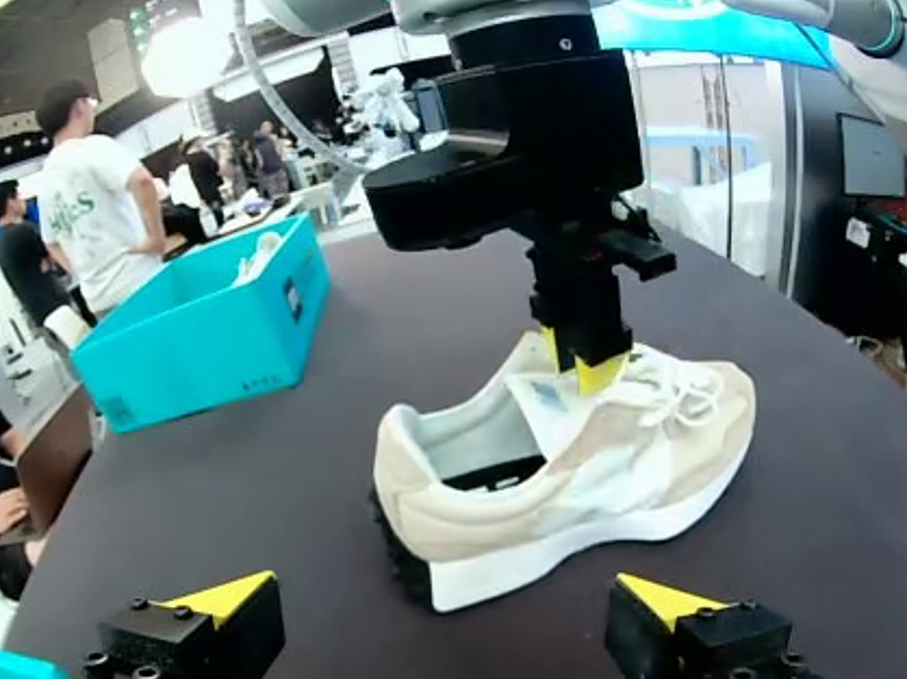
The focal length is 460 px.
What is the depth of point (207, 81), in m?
4.010
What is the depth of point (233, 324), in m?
0.463
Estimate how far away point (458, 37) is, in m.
0.133
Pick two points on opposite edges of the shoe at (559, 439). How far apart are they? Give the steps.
True size ≈ 13.5 cm
Edge pixels: (525, 336), (595, 544)
Apparent size = √((595 - 525)² + (544 - 336)²) = 219 px
